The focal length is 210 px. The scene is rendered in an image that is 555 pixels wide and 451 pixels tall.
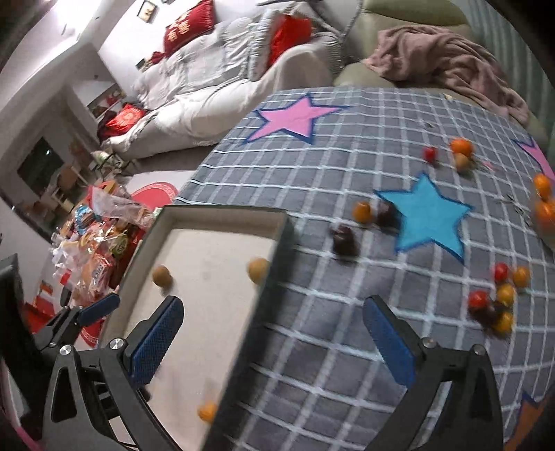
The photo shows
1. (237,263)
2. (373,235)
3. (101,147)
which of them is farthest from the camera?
(101,147)

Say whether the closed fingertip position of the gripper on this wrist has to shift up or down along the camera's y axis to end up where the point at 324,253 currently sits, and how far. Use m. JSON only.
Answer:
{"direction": "up", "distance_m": 0.020}

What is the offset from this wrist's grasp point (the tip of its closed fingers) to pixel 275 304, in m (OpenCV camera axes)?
(0.002, 0.029, 0.072)

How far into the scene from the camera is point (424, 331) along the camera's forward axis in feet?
0.454

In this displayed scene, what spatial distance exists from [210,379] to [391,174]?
318 mm

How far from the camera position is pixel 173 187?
78.8 centimetres

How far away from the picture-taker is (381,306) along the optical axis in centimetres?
9.2

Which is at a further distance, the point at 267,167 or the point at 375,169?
the point at 267,167

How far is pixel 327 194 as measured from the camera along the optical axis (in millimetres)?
254

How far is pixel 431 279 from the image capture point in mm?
159

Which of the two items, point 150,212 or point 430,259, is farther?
point 150,212

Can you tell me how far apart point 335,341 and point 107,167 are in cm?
273.2

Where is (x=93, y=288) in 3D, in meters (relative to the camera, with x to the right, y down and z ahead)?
(-0.553, 0.157, 0.473)

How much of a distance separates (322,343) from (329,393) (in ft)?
0.154

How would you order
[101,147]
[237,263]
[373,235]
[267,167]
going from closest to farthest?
[373,235] < [237,263] < [267,167] < [101,147]

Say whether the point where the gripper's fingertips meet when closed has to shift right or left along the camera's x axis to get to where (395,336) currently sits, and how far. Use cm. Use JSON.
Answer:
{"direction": "right", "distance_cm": 4.9}

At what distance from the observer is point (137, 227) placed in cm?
65.5

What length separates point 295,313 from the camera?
0.624ft

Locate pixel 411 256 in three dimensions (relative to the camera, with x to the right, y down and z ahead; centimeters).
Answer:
(13.6, 1.9, 17.7)

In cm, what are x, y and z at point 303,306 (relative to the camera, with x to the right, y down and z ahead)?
(2.9, 6.4, 19.1)

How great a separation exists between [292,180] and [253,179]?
6.5 cm

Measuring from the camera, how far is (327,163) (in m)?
0.285

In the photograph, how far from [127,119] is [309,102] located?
2.455 m

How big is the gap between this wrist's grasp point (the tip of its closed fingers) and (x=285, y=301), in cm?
7.6

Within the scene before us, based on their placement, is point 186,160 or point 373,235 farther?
point 186,160

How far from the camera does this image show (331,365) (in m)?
0.154

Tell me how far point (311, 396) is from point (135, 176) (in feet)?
8.787
